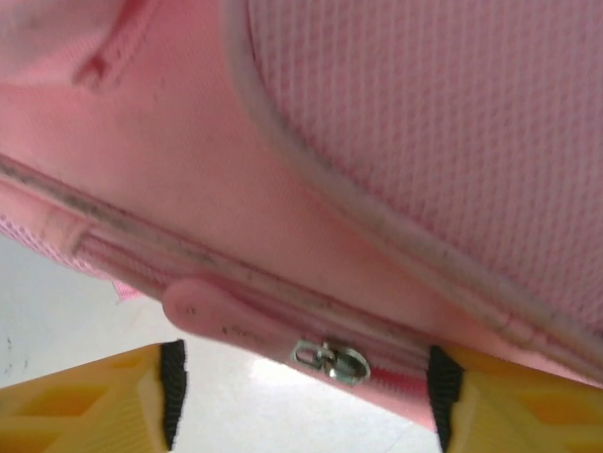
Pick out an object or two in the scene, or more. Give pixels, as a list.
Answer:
- metal zip slider [330,360]

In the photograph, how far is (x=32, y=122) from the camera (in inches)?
3.55

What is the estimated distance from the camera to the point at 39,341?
0.787ft

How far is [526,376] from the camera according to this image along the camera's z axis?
75 millimetres

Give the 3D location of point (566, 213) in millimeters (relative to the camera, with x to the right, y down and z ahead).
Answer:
(51, -2, 75)

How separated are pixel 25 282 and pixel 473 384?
0.252 metres

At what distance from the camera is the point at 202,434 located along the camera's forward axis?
231 mm

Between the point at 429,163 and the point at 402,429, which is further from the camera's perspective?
the point at 402,429

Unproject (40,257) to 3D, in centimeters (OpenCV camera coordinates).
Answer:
(-15.1, 1.8, 22.9)

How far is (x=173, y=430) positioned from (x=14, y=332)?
21.0cm

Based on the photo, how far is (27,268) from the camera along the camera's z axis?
0.232m

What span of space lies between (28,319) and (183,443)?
11.9 cm

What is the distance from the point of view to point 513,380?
2.88 inches

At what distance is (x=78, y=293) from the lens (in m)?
0.229

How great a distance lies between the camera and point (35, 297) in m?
0.235

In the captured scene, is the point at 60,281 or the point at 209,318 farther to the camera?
the point at 60,281

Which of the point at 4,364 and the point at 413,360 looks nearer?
the point at 413,360

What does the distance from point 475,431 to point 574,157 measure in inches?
2.17
